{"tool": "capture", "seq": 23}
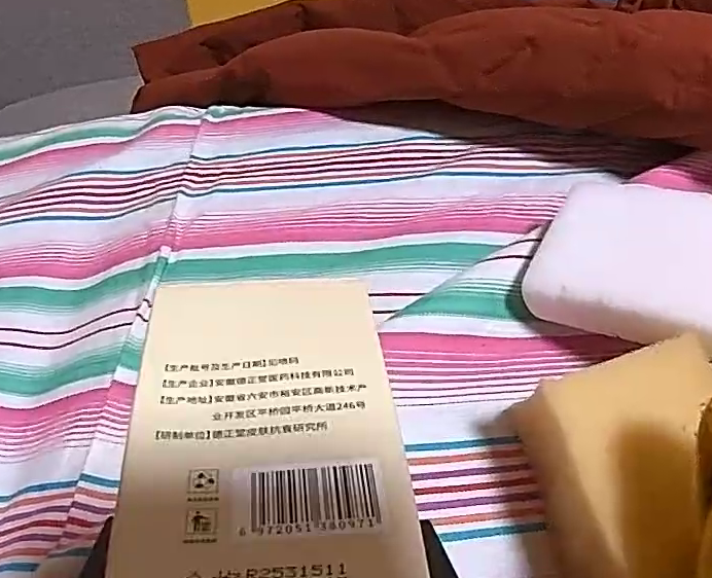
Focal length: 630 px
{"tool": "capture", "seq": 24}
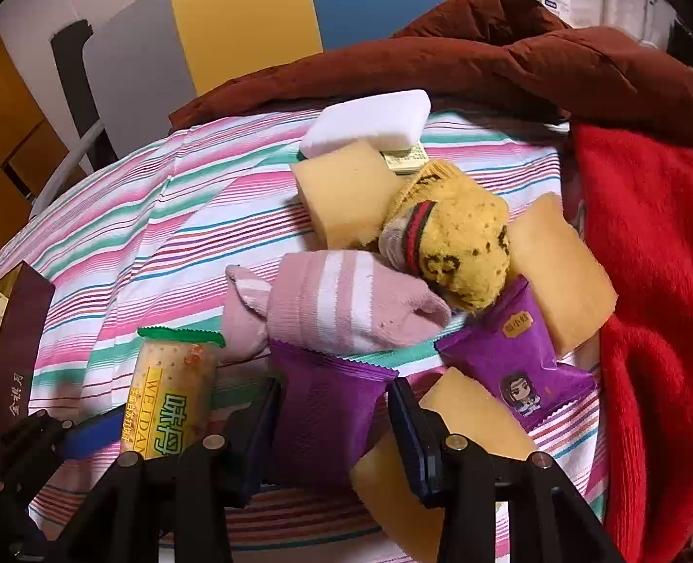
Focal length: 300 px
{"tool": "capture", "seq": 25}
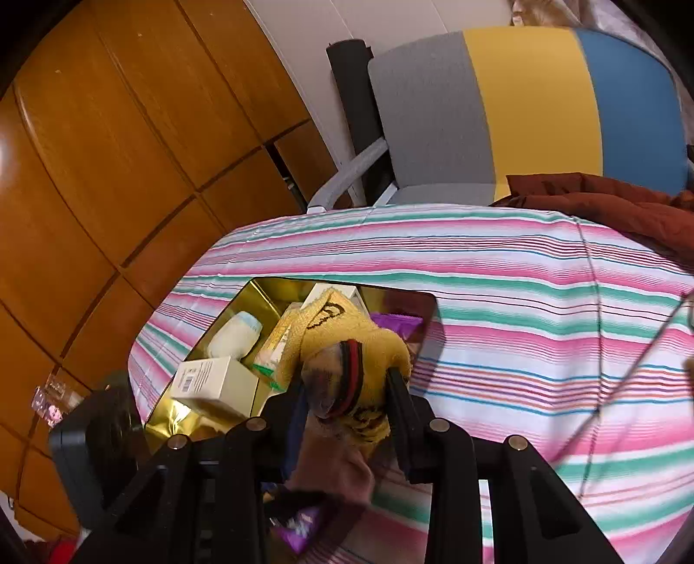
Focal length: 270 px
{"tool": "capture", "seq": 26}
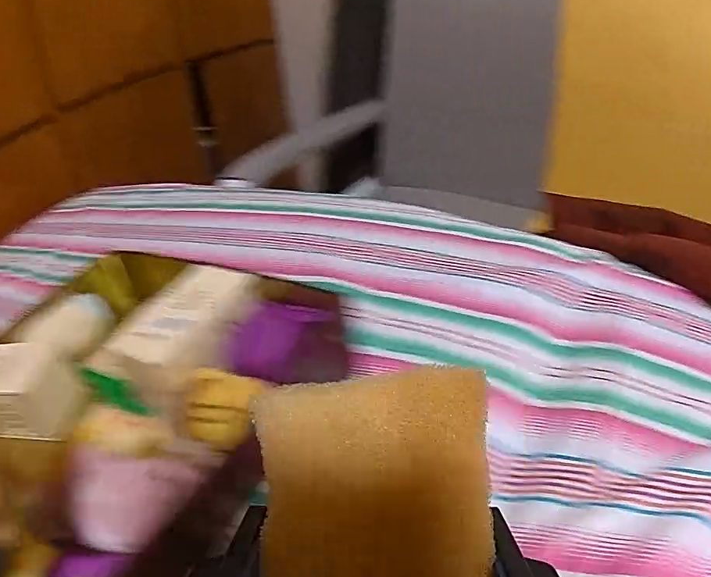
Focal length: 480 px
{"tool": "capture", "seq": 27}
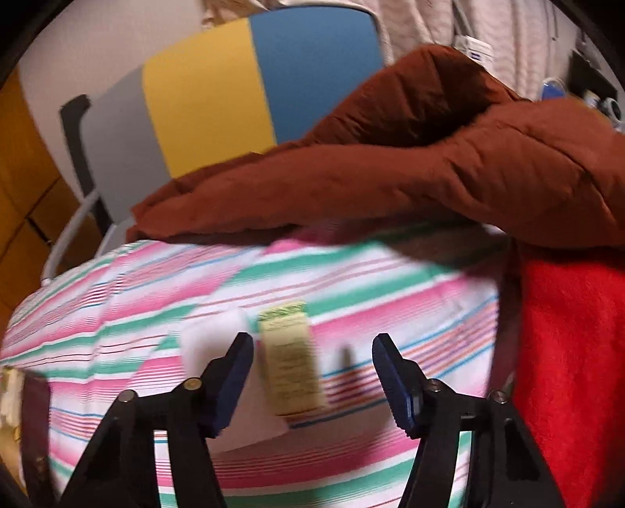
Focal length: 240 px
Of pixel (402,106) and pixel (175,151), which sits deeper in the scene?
Farther: pixel (175,151)

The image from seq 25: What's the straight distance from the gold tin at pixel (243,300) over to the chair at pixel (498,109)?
Just about 31.8 inches.

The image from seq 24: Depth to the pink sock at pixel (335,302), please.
Somewhere near 4.7 inches.

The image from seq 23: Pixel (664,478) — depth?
Roughly 5.3 inches from the viewpoint.

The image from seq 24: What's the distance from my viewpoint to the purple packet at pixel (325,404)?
Roughly 4.1 inches from the viewpoint.

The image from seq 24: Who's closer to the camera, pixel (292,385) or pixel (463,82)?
Should be pixel (292,385).

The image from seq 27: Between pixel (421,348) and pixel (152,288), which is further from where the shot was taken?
The more distant is pixel (152,288).

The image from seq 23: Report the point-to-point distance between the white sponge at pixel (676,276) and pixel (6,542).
approx 8.9 inches

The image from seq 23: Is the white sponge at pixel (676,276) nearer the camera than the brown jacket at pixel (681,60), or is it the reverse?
It looks like the white sponge is nearer.

